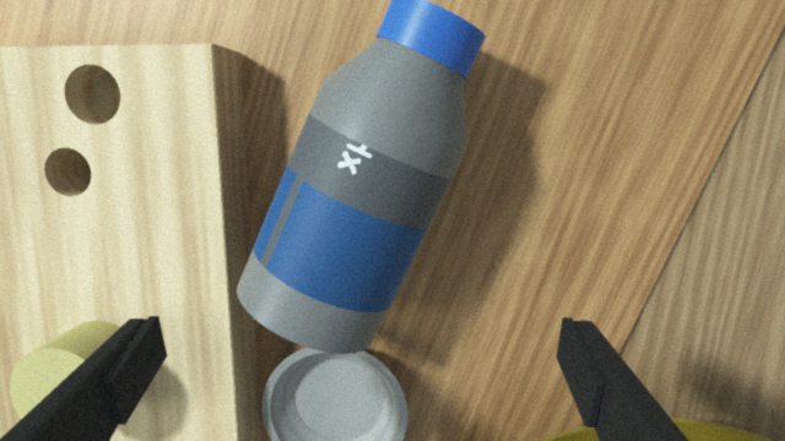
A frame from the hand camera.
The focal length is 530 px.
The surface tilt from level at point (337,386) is 0 deg.
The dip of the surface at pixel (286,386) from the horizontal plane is 49 deg.
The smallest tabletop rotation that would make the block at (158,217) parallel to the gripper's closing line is 90 deg.
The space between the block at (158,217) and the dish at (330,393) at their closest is 5 mm.
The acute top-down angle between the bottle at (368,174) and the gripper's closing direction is 65 deg.
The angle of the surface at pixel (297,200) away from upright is 54 deg.
